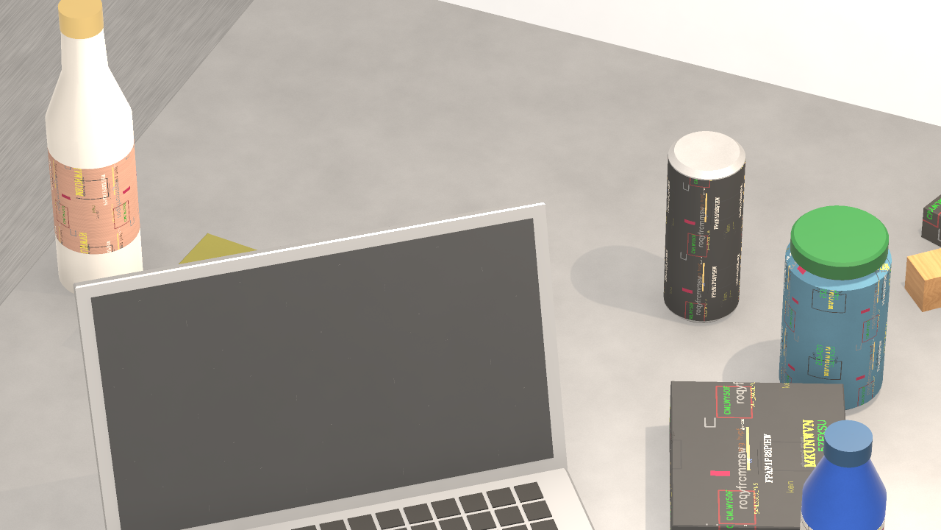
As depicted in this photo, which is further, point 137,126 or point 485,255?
point 137,126

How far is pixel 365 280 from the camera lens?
2679mm

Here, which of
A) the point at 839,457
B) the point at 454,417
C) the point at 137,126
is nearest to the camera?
the point at 839,457

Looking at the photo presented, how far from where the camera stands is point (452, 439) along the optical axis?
8.973 ft

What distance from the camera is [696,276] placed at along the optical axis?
9.415 feet

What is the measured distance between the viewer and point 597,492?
2763mm

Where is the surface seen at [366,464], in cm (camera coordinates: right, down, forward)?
(-6.8, 13.1, 272.5)

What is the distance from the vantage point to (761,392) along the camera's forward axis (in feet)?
9.122

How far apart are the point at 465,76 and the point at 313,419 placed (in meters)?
0.500

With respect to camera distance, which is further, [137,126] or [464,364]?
[137,126]

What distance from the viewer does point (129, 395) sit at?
2663 millimetres

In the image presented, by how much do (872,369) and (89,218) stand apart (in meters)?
0.552

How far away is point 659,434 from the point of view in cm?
280.8

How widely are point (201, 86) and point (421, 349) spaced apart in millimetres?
487

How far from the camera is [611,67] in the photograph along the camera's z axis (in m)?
3.137

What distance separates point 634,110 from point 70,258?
45.7cm

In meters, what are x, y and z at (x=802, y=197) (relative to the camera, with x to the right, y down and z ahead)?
(0.241, -0.049, 3.011)

